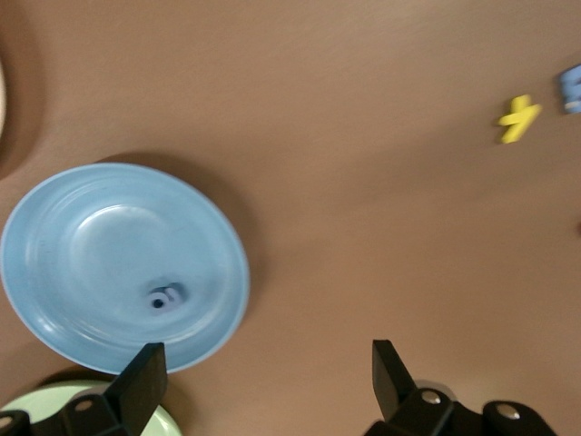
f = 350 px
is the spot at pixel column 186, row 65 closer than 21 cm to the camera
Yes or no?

No.

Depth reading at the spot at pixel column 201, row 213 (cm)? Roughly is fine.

I'd estimate 29 cm.

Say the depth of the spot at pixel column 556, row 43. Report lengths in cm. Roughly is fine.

Estimated at 27 cm.

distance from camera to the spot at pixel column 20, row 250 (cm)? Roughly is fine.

It's about 28 cm away.

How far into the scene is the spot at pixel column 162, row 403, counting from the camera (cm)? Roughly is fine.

It's roughly 37 cm from the lens.

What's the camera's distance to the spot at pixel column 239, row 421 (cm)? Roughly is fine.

Roughly 38 cm from the viewpoint.

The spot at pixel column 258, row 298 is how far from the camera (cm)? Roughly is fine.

Looks like 33 cm.

